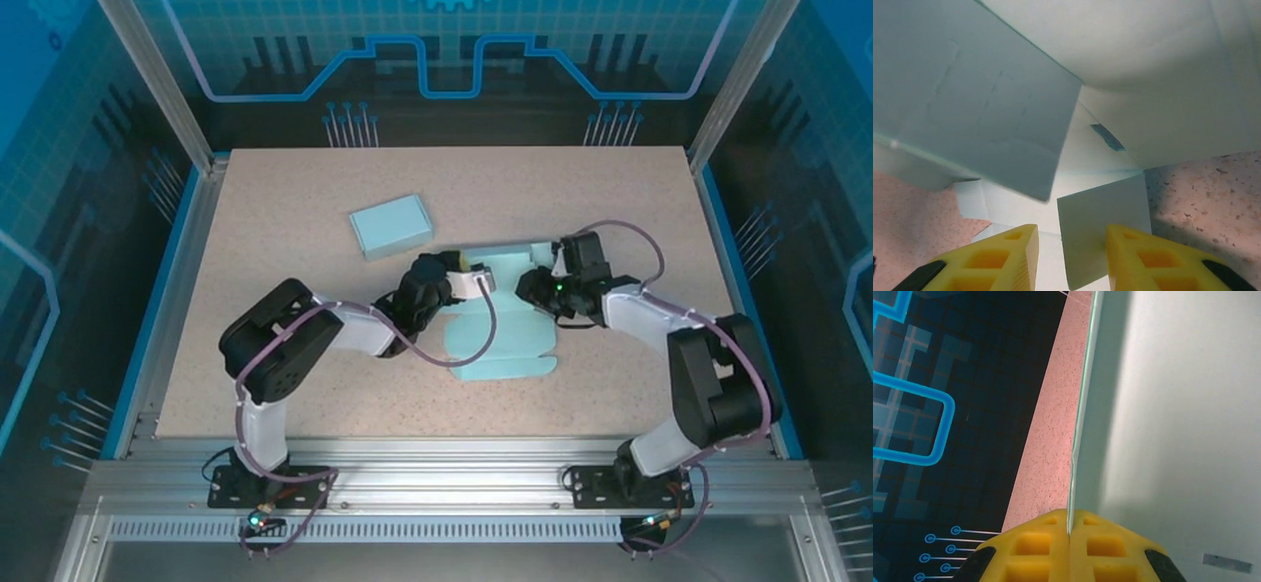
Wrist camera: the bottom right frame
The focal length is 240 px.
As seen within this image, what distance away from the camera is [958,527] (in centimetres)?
44.0

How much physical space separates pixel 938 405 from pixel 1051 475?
0.780 ft

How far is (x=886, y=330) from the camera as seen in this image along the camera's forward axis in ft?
1.191

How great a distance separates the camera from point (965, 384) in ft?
1.370

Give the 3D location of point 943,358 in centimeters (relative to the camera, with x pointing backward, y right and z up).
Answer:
(-40.0, -21.1, 13.1)

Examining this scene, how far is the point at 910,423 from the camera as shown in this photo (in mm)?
391

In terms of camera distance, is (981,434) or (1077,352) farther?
(981,434)

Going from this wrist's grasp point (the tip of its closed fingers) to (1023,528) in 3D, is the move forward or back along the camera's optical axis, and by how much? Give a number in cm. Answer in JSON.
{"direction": "back", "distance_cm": 2.0}

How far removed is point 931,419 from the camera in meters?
0.402

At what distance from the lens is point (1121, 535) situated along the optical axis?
0.070 metres

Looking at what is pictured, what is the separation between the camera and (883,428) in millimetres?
376

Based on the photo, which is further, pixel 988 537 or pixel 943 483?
pixel 988 537

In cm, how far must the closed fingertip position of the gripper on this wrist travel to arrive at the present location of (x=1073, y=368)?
29.9

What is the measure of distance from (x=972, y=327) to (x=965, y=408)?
0.470ft

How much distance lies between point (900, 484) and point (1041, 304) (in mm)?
414

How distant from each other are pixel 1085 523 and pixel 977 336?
0.429 m

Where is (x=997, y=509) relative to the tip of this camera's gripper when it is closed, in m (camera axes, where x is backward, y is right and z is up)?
(-0.374, -0.139, -0.111)

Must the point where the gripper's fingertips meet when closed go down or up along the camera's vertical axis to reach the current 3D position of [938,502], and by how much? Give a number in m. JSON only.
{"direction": "down", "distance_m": 0.086}

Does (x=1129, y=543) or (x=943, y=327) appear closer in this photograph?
(x=1129, y=543)

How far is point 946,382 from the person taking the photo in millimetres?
405

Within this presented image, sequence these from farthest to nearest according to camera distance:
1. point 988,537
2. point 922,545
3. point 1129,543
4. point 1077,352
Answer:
point 988,537 → point 922,545 → point 1077,352 → point 1129,543

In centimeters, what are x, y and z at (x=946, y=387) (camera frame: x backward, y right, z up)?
(-40.6, -20.9, 8.4)

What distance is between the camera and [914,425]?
0.393m

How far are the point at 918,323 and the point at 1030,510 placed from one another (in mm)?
352

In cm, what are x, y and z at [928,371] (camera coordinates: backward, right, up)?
(-39.3, -23.3, 10.9)

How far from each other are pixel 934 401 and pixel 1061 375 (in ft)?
0.728

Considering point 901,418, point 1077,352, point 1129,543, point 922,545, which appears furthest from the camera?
point 922,545
